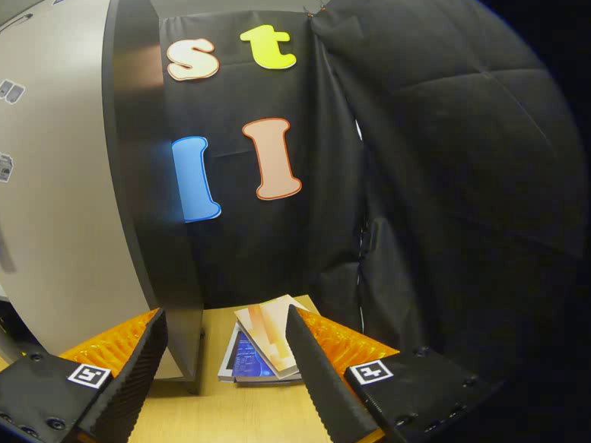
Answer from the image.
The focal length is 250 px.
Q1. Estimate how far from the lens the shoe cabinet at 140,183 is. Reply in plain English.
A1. Its depth is about 0.270 m.

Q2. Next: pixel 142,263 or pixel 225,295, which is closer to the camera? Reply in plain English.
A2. Pixel 142,263.

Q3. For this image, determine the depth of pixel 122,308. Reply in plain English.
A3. 0.246 m, roughly.

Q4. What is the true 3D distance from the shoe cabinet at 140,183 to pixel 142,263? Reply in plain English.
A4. Around 0.123 m.

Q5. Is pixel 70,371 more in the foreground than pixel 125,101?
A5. Yes

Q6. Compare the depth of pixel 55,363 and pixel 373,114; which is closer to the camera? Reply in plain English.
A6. Going with pixel 55,363.

